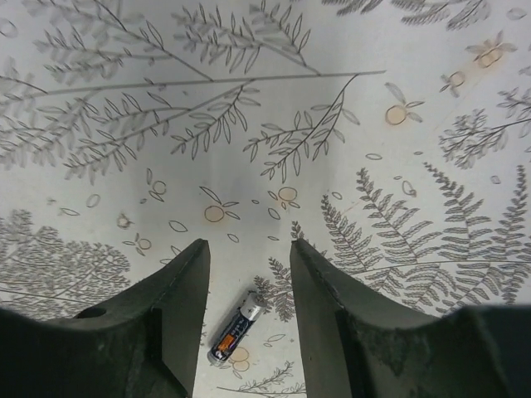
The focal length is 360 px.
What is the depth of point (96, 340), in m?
0.044
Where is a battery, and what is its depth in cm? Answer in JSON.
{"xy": [249, 311], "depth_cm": 17.7}
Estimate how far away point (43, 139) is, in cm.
14.9
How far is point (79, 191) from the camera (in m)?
0.156
